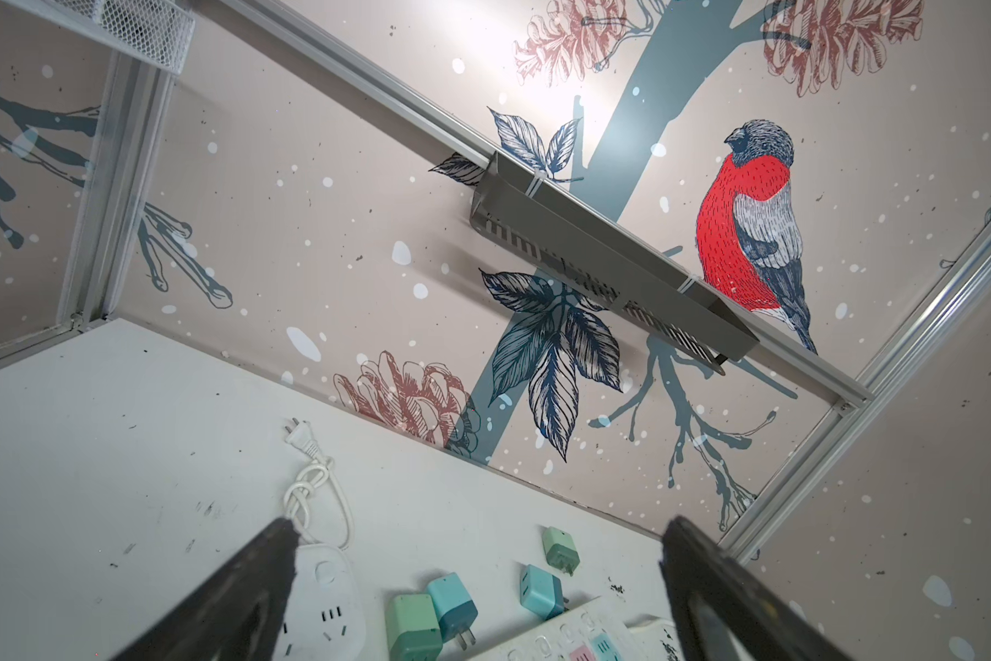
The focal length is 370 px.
**Estimate the camera's range to the small white socket block at column 322, row 606. Give it in inches.**
about 11.9 inches

**Which way should I jog the tool to line it up with the small white socket block at column 322, row 606, left or right?**
left

**Estimate the vertical offset, in the tool frame, from the end-effector axis to the small white socket block at column 322, row 606. Give it in inches.**
9.5 inches down

